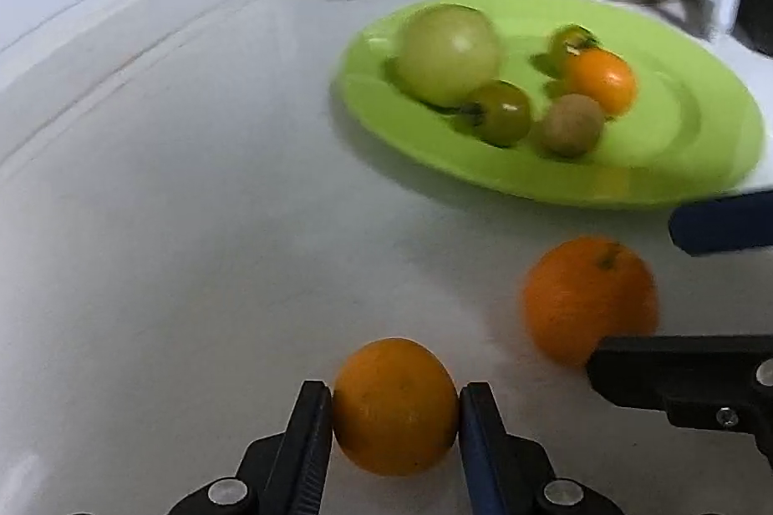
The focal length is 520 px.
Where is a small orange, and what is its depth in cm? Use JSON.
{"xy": [393, 406], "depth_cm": 11.1}
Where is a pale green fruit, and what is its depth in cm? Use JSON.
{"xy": [449, 55], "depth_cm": 20.8}
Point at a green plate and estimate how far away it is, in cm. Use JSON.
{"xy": [690, 134], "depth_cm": 21.2}
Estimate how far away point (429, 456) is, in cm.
11.4
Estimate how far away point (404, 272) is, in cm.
17.9
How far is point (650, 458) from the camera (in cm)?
12.7
